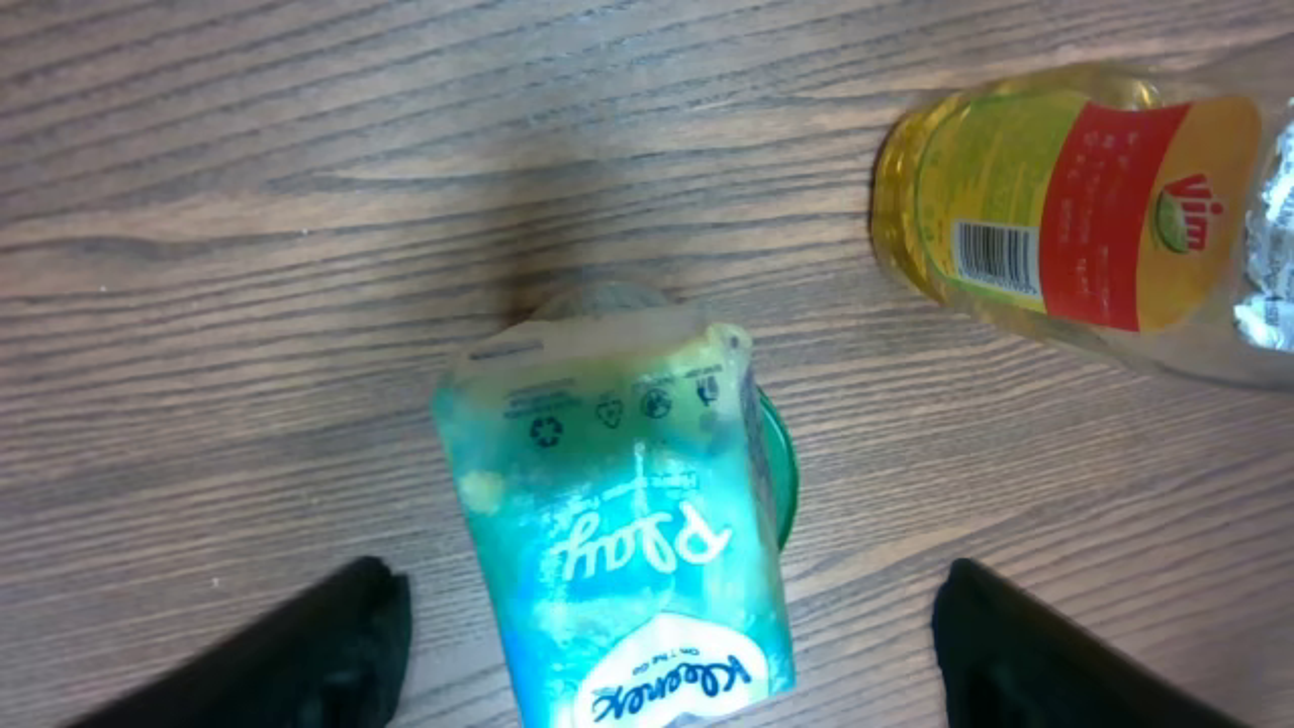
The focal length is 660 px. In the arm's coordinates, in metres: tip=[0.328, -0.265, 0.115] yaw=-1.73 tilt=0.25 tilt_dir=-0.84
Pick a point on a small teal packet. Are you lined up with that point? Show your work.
Small teal packet: pixel (595, 411)
Spot straight below the gripper: (631, 552)
Error right in the image: about -0.005 m
Error up in the image: about 0.023 m
Image right, in the arm's axes = (cos(yaw), sin(yaw)) = (cos(-1.73), sin(-1.73)) = (-0.159, -0.987)
Image up, in the arm's axes = (-sin(yaw), cos(yaw)) = (0.987, -0.159)
Move = error right * image right + error up * image up = -0.005 * (-0.159, -0.987) + 0.023 * (0.987, -0.159) = (0.023, 0.001) m
Target = tip + move = (0.328, -0.265) + (0.023, 0.001) = (0.351, -0.264) m
Distance to move = sqrt(0.023^2 + 0.001^2) = 0.023 m
Lined up (within 0.02 m)? 0.023 >= 0.02, so no
